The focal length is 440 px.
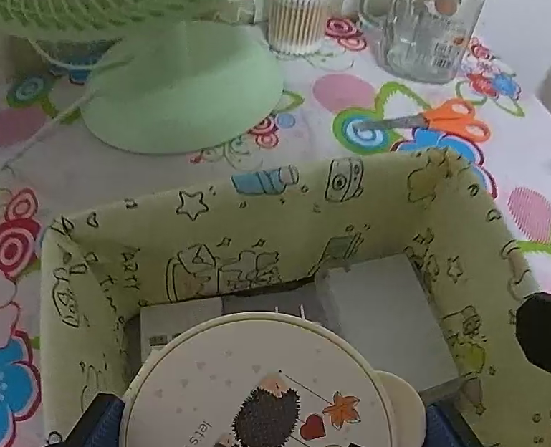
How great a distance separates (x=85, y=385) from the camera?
0.147 m

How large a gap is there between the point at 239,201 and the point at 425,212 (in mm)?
99

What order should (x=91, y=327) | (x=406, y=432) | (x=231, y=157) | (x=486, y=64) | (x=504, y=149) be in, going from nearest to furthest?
(x=406, y=432)
(x=91, y=327)
(x=231, y=157)
(x=504, y=149)
(x=486, y=64)

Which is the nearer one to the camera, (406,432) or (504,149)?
(406,432)

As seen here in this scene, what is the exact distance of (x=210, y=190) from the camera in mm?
177

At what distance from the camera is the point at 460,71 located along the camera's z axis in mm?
410

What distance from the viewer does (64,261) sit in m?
0.165

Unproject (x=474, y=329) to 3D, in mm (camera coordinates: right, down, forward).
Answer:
(96, 49, 192)

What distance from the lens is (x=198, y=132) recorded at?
321 mm

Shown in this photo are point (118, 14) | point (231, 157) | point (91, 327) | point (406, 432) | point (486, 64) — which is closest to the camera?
point (406, 432)

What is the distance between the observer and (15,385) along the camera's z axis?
21.4 cm

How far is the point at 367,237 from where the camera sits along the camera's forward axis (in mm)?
224

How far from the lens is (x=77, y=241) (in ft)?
0.567

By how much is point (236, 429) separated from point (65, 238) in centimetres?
11.1

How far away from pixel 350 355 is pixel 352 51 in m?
0.368

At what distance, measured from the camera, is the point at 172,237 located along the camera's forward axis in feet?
0.603

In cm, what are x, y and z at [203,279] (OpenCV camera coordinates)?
(-3.5, 2.7, 21.1)

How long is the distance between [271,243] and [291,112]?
0.567ft

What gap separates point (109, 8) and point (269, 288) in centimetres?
17.3

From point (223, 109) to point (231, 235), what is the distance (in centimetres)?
16.6

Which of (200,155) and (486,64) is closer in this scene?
(200,155)

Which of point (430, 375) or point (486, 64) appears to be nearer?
point (430, 375)

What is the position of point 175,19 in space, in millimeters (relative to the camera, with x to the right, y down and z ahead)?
(-57, -119, 231)
